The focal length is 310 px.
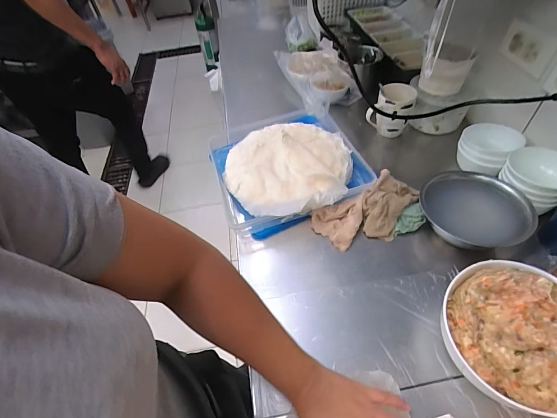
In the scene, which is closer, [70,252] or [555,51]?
[70,252]

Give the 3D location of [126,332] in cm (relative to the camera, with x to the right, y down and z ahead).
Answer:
(-9.4, 7.6, 19.4)

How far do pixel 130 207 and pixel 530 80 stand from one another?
675 mm

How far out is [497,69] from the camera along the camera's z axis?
59.6cm

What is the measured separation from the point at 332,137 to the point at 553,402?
547 millimetres

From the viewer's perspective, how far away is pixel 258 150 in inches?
27.62

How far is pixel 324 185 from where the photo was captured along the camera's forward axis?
59.3 centimetres

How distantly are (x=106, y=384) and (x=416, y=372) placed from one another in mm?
408

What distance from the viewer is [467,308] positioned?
1.280 feet

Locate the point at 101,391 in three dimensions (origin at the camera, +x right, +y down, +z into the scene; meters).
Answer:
(-0.092, 0.094, 0.162)

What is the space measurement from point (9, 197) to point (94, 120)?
170.9 cm

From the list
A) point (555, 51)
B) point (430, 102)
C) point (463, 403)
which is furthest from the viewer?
point (430, 102)

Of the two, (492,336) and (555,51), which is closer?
(492,336)

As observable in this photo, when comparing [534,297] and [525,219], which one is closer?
[534,297]

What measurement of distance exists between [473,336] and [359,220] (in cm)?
25.5

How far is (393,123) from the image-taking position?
690mm

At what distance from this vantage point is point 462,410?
15.51 inches

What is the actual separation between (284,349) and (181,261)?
0.159 m

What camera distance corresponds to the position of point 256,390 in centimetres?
44.0

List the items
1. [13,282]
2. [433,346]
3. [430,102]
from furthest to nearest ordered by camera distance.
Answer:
1. [430,102]
2. [433,346]
3. [13,282]

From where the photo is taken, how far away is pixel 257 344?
347mm

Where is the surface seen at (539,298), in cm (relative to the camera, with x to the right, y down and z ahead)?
(29.1, 10.0, 34.1)

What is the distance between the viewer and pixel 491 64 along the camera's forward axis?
1.995ft
